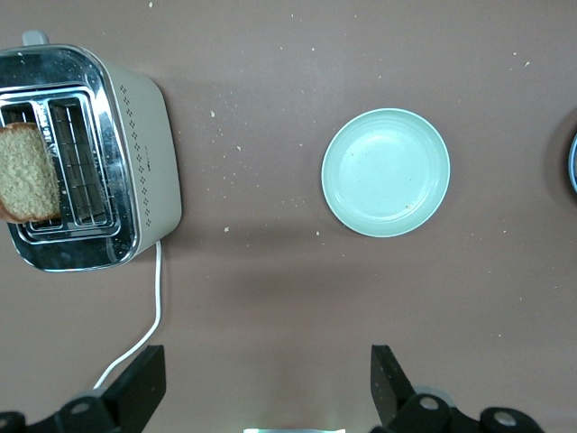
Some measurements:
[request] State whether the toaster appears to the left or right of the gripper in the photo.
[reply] left
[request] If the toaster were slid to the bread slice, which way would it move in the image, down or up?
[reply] down
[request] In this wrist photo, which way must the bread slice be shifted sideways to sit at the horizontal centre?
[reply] right
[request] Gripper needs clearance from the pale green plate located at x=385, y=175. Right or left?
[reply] left
